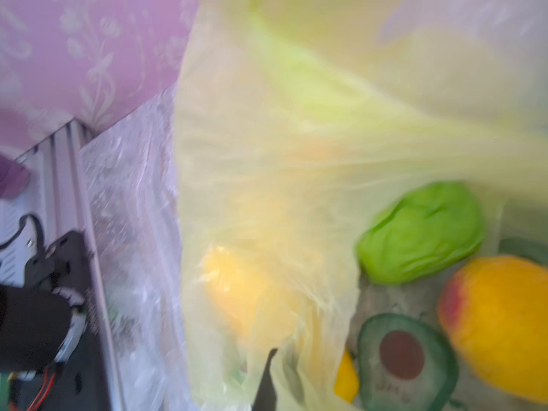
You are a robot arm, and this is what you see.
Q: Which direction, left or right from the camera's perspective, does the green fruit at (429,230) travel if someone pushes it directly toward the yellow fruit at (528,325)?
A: right
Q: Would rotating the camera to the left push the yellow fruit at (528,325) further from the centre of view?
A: yes
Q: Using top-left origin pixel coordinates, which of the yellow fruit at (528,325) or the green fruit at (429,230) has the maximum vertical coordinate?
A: the yellow fruit
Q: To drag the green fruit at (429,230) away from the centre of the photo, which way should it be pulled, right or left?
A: right
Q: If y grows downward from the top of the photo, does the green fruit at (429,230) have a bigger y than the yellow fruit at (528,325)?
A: no
